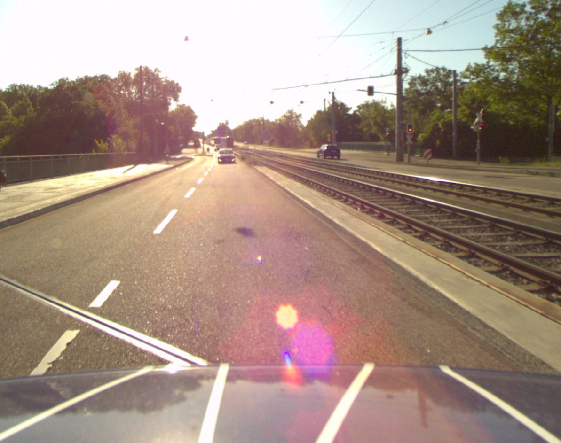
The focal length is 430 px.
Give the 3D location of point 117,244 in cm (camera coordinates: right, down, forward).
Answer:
(-298, 40, 757)

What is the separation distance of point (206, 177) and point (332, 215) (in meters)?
14.6

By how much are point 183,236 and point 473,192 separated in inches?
402

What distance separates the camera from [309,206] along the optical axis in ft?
37.3

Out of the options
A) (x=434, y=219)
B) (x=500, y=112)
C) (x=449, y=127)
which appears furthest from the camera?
(x=449, y=127)

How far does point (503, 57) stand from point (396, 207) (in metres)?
33.0

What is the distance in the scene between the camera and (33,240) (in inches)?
311

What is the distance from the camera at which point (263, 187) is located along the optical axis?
18.7m

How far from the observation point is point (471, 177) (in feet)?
82.4

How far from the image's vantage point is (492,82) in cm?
4301

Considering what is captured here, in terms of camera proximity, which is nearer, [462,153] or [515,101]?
[515,101]

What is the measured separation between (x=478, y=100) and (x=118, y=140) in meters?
33.7

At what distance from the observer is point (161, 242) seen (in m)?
7.66

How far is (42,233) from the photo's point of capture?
853 centimetres

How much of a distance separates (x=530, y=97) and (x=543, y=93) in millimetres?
1356

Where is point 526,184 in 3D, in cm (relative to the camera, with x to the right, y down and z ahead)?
(1066, -182, 2057)

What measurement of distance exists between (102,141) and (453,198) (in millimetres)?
37021

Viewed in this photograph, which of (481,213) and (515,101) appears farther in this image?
(515,101)

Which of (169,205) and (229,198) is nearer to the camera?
(169,205)

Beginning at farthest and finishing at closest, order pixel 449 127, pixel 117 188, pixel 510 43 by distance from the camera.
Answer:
pixel 449 127 > pixel 510 43 > pixel 117 188

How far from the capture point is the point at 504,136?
40879 mm

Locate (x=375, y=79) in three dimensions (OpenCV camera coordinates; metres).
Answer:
(8.07, -12.43, 37.18)

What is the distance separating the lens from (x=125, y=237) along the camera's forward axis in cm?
805
